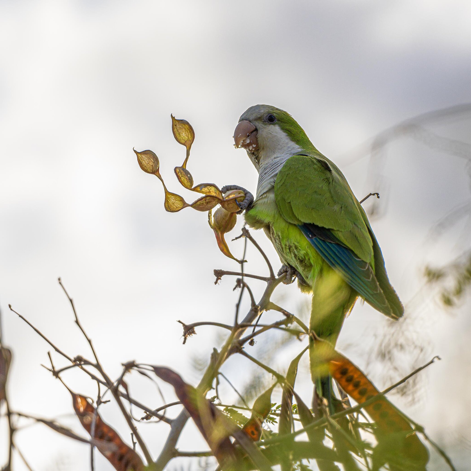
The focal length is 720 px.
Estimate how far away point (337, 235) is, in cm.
56.3
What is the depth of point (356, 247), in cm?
55.7
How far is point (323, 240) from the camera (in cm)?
56.1
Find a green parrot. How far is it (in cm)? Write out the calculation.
Position in the image: (311, 222)
Edges: (252, 107), (394, 319)
Span in the image = √((394 - 252)² + (319 - 107)²) = 255 px
Actual span ≈ 20.8 cm
Distance = focal length × actual span / span in the image = 720 × 20.8 / 255 = 58.7 cm
